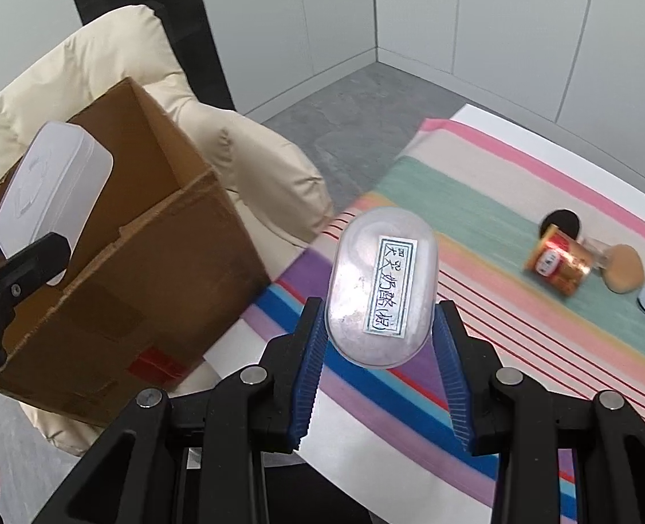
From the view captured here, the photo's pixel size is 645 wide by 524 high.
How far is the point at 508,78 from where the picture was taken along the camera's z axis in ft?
3.30

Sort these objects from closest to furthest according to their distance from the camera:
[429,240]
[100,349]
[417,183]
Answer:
[429,240]
[100,349]
[417,183]

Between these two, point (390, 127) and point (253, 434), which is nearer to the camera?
point (253, 434)

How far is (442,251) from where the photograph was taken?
374 mm

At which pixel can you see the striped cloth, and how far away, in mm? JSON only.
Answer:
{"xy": [490, 201], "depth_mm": 398}

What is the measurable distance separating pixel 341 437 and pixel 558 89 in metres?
1.20

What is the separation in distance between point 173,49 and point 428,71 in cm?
101.8

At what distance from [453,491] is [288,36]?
1.37 meters

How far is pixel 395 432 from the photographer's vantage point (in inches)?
11.32

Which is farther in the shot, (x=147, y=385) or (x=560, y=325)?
(x=147, y=385)

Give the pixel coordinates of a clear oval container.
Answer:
[384, 287]

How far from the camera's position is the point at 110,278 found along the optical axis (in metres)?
0.23

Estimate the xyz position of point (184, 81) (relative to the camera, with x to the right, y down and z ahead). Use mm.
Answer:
(-257, -306, 531)

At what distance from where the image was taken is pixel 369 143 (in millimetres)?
1159

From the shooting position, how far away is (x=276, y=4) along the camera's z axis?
3.230 ft

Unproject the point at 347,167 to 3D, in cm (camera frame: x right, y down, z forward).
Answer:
(8.0, -30.6, 111.5)

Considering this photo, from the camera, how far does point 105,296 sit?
0.24 metres

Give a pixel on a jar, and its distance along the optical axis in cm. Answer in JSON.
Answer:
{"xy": [561, 267], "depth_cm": 29.0}

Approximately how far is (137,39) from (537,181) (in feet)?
2.24

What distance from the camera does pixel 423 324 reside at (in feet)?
0.39
